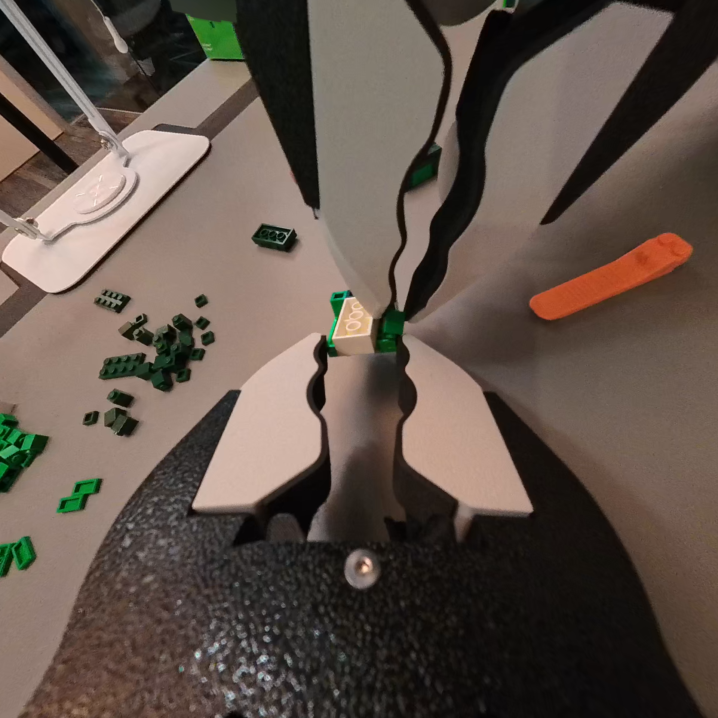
<question>Of the spot at pixel (395, 117) and the spot at pixel (260, 327), which sits deeper in the scene? Answer in a sentence.</question>
<answer>Comparing the spot at pixel (395, 117) with the spot at pixel (260, 327), the object at greater depth is the spot at pixel (260, 327).</answer>
<question>Can you tell how far the spot at pixel (121, 407) is from the camera in millimeters? Answer in a sentence.</question>
<answer>The range from the camera to the spot at pixel (121, 407) is 200 mm.</answer>
<question>Is the spot at pixel (665, 434) less than 200 mm from the camera? (Y/N)</question>
<answer>Y</answer>
<question>Tell me how far into the scene the spot at pixel (51, 85) sits, measured from the camera. (in millimeters) Answer in a sentence.</question>
<answer>Relative to the camera, the spot at pixel (51, 85) sits at a depth of 2519 mm.</answer>
